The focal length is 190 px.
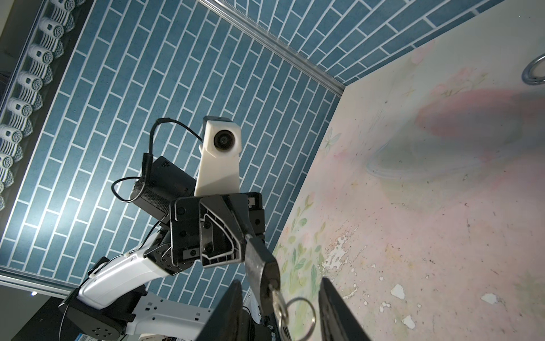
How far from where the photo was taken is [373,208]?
15.05 inches

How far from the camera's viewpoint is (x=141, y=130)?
2.106 ft

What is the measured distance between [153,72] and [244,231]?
716mm

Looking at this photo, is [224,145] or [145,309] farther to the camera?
[145,309]

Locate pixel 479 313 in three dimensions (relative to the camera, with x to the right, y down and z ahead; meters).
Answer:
(0.211, 0.131, 0.199)

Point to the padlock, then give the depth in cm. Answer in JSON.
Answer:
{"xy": [261, 266], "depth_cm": 11.2}

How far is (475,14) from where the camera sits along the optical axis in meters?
0.351

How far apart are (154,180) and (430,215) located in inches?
14.75

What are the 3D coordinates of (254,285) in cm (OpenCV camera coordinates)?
(-1.4, 6.0, 11.6)

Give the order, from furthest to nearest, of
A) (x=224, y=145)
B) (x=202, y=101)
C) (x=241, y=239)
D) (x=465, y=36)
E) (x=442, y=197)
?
1. (x=202, y=101)
2. (x=465, y=36)
3. (x=442, y=197)
4. (x=224, y=145)
5. (x=241, y=239)

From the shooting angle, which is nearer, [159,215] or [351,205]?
[159,215]

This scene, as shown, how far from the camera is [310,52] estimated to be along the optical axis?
67.3cm

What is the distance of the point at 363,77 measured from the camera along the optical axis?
0.628 meters

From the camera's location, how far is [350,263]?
1.246 feet

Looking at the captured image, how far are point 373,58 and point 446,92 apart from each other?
0.946 ft

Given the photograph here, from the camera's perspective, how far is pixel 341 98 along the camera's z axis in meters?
0.722

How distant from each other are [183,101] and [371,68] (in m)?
0.627

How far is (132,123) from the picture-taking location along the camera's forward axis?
0.634 m
